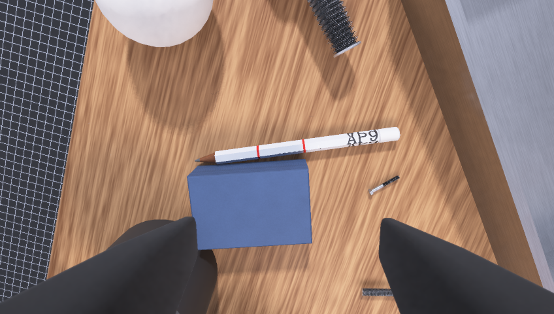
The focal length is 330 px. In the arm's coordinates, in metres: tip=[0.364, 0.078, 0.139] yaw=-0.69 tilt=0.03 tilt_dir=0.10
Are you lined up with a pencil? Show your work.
Pencil: at (302, 146)
Spot straight below the gripper: (284, 173)
Error right in the image ≈ 0.013 m
Error up in the image ≈ 0.014 m
Image right, in the arm's axes = (cos(yaw), sin(yaw)) = (cos(-0.69), sin(-0.69)) = (0.771, -0.637)
Image up, in the arm's axes = (-sin(yaw), cos(yaw)) = (0.637, 0.771)
Move = error right × image right + error up × image up = 0.013 × (0.771, -0.637) + 0.014 × (0.637, 0.771) = (0.019, 0.003) m
Target = tip + move = (0.364, 0.078) + (0.019, 0.003) = (0.383, 0.081) m
Distance to move = √(0.019² + 0.003²) = 0.019 m
Lined up (within 0.02 m)? 0.019 < 0.02, so yes
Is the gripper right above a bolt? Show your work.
Bolt: at (383, 185)
Spot straight below the gripper: (284, 173)
Error right in the image ≈ 0.073 m
Error up in the image ≈ -0.016 m
Image right, in the arm's axes = (cos(yaw), sin(yaw)) = (cos(-0.69), sin(-0.69)) = (0.771, -0.637)
Image up, in the arm's axes = (-sin(yaw), cos(yaw)) = (0.637, 0.771)
Move = error right × image right + error up × image up = 0.073 × (0.771, -0.637) + (-0.016) × (0.637, 0.771) = (0.046, -0.059) m
Target = tip + move = (0.364, 0.078) + (0.046, -0.059) = (0.410, 0.019) m
Distance to move = √(0.046² + (-0.059)²) = 0.075 m
Lined up (within 0.02 m)? 0.075 ≥ 0.02, so no
